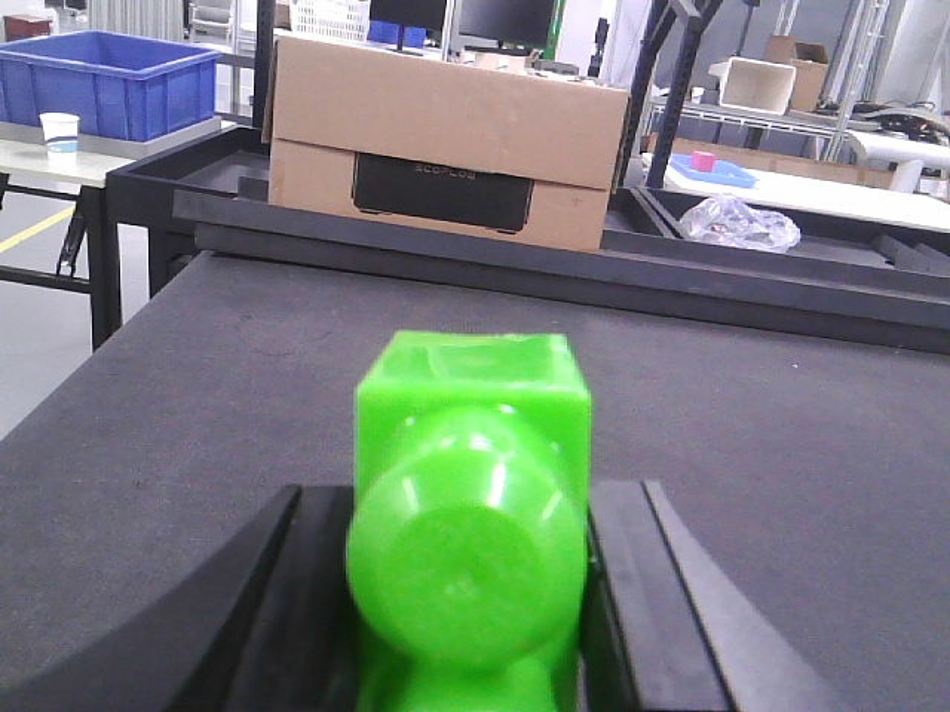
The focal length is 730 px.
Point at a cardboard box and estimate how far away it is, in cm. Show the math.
Pixel: (447, 141)
Edge pixels: (273, 118), (612, 174)
Size in pixels = √((612 - 273)² + (174 - 118)²) = 344 px
Real size ≈ 44.6 cm
Depth = focal length × real size / size in pixels = 730 × 44.6 / 344 = 94.6 cm
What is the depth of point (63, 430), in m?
0.60
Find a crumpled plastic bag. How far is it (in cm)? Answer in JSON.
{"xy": [736, 224], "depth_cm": 165.9}
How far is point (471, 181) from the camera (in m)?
0.97
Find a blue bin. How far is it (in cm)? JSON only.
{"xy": [112, 80], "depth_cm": 142.2}
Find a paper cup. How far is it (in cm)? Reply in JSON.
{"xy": [60, 129], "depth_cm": 138.9}
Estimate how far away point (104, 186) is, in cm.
133.2
